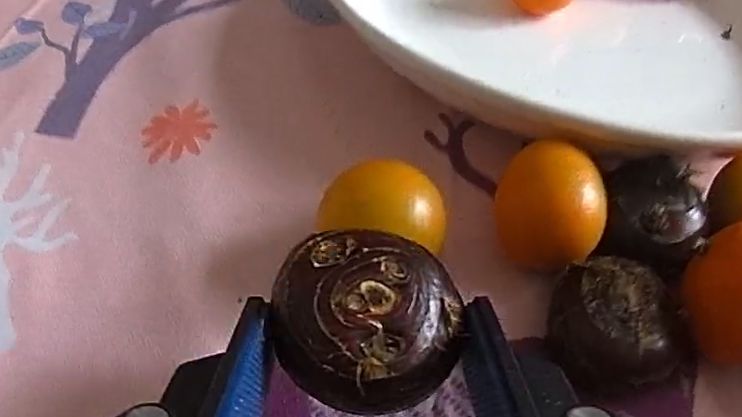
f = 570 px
**Is the width of the dark chestnut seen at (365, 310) shorter than 2.7cm?**
No

**In the wrist camera image, does the white plate seen at (715, 67) need to be moved right or left to be at the dark chestnut?**
Left

**To be at the white plate seen at (715, 67), must the dark chestnut go farther from the camera or closer to it?**
Farther

**If the robot picked up the white plate seen at (715, 67) and carried it over to the dark chestnut, would it move up or down in the image?**
Down

